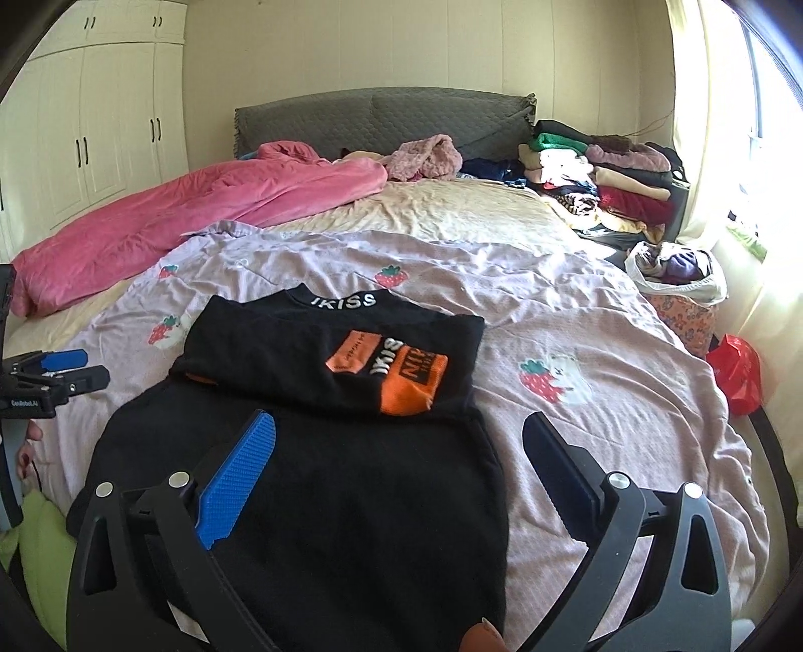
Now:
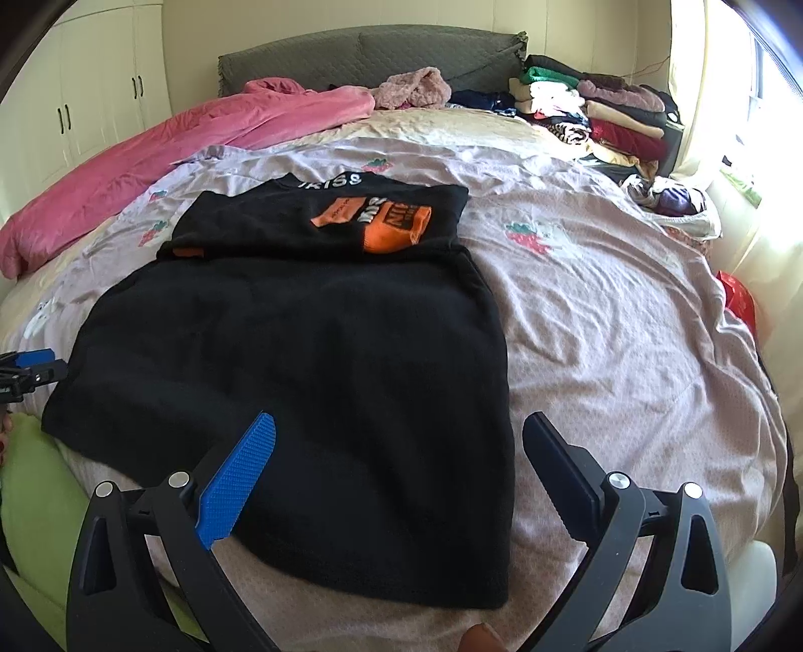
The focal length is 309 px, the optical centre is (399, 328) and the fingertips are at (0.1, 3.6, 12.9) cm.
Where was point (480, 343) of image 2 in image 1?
[487, 530]
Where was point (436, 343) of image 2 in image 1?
[448, 530]
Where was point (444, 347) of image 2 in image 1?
[455, 534]
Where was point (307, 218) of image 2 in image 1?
[321, 360]
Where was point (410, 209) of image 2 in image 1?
[426, 358]
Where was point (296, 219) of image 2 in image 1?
[311, 359]
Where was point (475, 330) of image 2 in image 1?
[483, 516]
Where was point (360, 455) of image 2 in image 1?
[382, 621]
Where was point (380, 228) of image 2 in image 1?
[396, 382]
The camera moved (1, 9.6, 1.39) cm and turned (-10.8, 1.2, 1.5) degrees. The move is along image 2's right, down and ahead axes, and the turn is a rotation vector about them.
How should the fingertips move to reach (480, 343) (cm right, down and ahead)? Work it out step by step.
Match in image 1: (487, 530)
Lens distortion: too large to triangulate
Depth ≈ 18.7 cm
Right of the camera = (x − centre x) × depth ÷ focal length = (480 − 399) × 18.7 ÷ 309 = 4.9 cm
Down from the camera = (y − centre y) × depth ÷ focal length = (343 − 328) × 18.7 ÷ 309 = 0.9 cm
Offset = (right, down, depth) − fingertips = (4.9, 0.9, 18.7) − (0.1, 3.6, 12.9) = (4.8, -2.7, 5.8) cm
Between the fingers? no
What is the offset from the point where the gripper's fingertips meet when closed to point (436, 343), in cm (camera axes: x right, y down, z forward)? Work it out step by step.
Match in image 1: (448, 530)
Lens distortion: too large to triangulate
Depth ≈ 19.2 cm
Right of the camera = (x − centre x) × depth ÷ focal length = (436 − 399) × 19.2 ÷ 309 = 2.3 cm
Down from the camera = (y − centre y) × depth ÷ focal length = (343 − 328) × 19.2 ÷ 309 = 0.9 cm
Offset = (right, down, depth) − fingertips = (2.3, 0.9, 19.2) − (0.1, 3.6, 12.9) = (2.2, -2.7, 6.3) cm
Between the fingers? no
